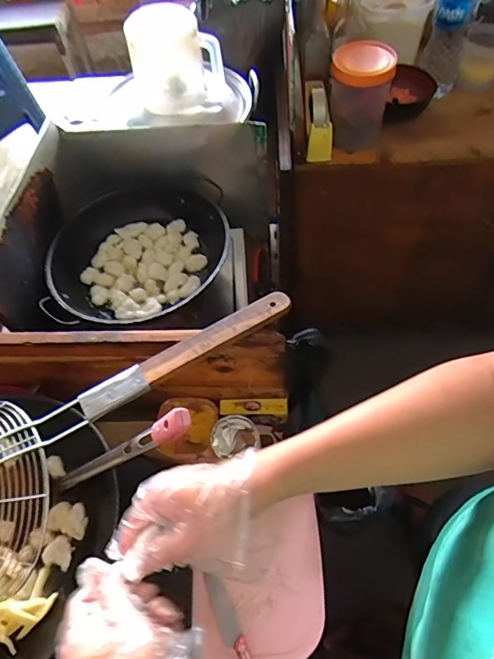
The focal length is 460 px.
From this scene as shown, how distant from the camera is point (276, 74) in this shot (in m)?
1.136

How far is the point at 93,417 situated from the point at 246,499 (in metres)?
0.250

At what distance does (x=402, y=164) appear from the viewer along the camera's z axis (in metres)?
1.028

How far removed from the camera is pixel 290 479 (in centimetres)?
38.4

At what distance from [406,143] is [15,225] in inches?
32.40

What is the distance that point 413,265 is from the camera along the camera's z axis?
136.2 centimetres

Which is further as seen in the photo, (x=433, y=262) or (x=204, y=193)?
(x=433, y=262)

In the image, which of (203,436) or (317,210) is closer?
(203,436)

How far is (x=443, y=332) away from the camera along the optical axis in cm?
164.7

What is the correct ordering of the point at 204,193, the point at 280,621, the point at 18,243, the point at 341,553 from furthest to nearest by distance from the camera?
the point at 341,553
the point at 204,193
the point at 18,243
the point at 280,621

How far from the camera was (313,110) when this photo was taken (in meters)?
1.012

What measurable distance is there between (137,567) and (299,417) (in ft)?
1.289

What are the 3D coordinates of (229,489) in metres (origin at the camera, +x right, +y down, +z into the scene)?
(-0.014, 0.130, 0.376)

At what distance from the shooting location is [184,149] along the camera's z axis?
0.912 metres

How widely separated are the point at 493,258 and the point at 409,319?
14.41 inches

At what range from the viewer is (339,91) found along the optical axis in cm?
98.6

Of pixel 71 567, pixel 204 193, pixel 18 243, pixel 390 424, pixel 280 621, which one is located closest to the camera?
pixel 390 424

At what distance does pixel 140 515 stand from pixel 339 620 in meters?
1.133

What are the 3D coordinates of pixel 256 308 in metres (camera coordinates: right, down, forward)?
(0.012, -0.028, 0.599)

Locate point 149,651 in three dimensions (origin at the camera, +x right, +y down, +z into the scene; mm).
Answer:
(-71, 233, 333)

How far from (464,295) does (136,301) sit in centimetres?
110.8

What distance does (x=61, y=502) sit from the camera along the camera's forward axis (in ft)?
2.002

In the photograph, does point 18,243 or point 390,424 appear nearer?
point 390,424
